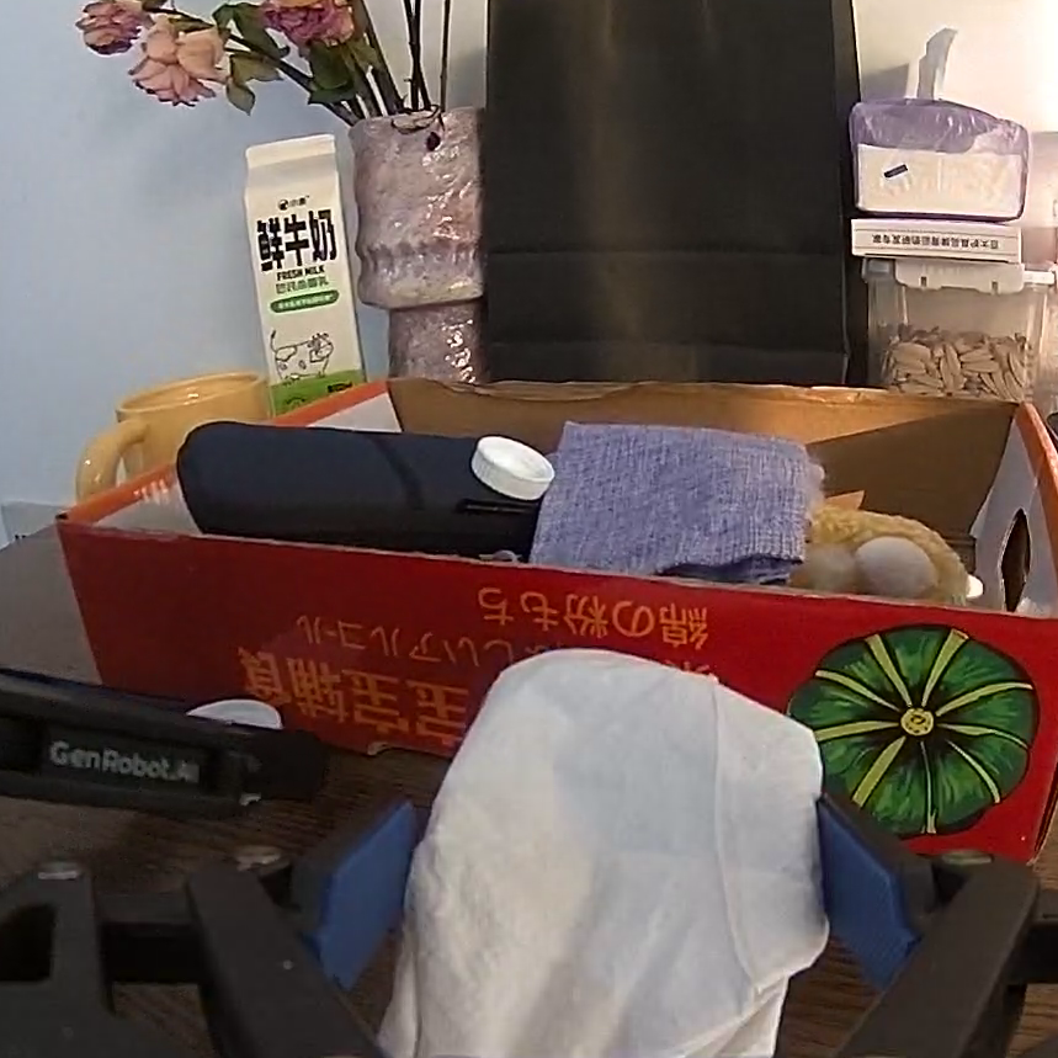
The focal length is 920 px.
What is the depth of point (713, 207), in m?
0.547
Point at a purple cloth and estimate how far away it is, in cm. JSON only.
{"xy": [642, 500], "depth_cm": 30.8}
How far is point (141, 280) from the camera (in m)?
0.908
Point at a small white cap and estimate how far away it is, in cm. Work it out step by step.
Pixel: (511, 467)
Edge pixels: (476, 451), (548, 487)
Apparent size = sqrt((548 - 476)**2 + (487 - 451)**2) = 80 px
Real size ~ 2.9 cm
Distance = focal length * real size / apparent size = 920 * 2.9 / 80 = 33.4 cm
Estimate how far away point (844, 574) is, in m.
0.278
